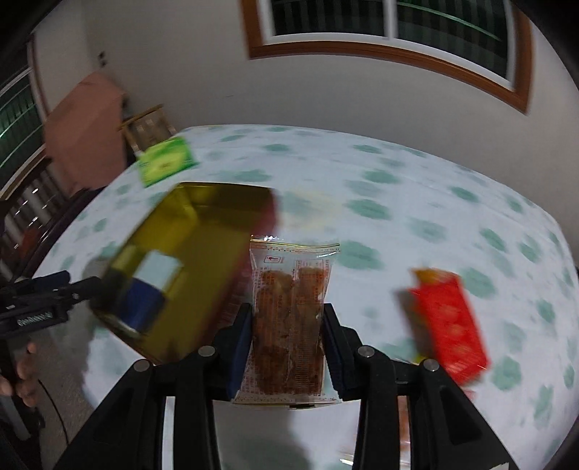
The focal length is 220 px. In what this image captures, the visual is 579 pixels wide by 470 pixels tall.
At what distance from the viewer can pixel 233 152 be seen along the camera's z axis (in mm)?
470

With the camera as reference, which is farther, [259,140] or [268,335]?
[259,140]

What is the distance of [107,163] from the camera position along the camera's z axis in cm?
144.8

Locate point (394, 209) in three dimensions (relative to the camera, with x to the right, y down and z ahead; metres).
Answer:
(0.165, -0.061, 0.303)

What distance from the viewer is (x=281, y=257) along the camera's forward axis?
0.126m

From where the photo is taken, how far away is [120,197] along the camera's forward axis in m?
0.424

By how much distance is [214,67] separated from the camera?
1004 millimetres

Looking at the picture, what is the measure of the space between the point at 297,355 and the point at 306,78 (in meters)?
1.248

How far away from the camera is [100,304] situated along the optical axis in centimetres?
20.7

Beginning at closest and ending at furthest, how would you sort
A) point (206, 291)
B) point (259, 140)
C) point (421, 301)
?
point (421, 301), point (206, 291), point (259, 140)

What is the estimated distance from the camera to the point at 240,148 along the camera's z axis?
47.8 centimetres

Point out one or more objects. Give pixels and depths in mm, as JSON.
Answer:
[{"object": "tin", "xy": [203, 260], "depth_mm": 275}, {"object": "red snack packet", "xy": [449, 318], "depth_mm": 155}]

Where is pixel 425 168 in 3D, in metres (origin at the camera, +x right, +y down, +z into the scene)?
(0.296, -0.173, 0.378)

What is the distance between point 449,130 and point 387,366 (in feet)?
4.001

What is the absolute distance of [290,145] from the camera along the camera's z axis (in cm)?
46.3

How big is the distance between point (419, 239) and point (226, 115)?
1.443 metres

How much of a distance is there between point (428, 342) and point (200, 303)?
0.828 feet

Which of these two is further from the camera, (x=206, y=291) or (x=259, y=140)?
(x=259, y=140)
